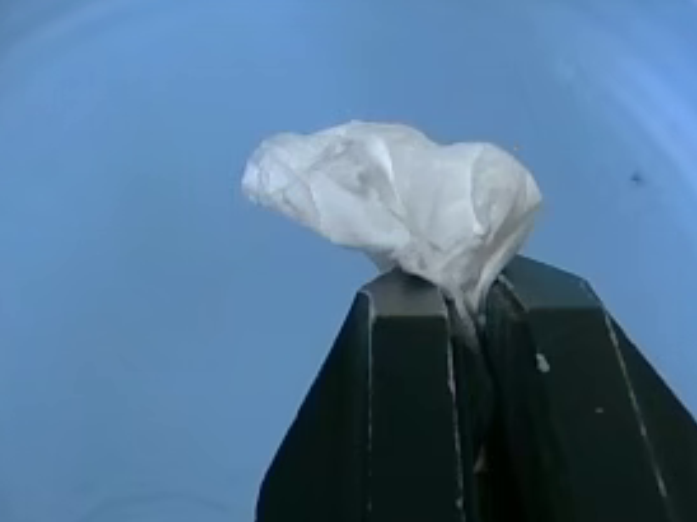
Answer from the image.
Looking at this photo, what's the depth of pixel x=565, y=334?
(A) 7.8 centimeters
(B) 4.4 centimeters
(A) 7.8 centimeters

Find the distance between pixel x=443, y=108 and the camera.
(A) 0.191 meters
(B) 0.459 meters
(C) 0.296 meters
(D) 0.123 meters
(A) 0.191 meters

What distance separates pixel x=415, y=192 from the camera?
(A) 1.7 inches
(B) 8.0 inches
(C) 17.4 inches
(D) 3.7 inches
(D) 3.7 inches

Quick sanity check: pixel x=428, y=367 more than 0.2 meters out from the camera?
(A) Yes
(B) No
(B) No

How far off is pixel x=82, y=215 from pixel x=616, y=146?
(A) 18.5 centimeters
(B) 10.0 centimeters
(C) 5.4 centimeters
(B) 10.0 centimeters

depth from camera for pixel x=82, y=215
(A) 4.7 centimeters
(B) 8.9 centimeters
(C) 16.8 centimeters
(C) 16.8 centimeters

